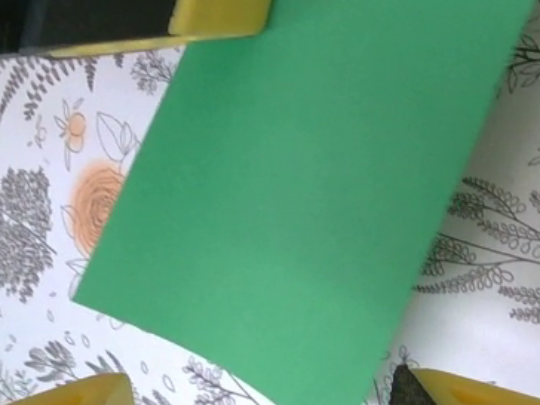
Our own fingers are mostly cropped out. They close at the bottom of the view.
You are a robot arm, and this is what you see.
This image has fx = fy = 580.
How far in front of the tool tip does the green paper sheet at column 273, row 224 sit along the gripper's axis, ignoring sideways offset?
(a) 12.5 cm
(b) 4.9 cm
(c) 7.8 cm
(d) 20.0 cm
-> c
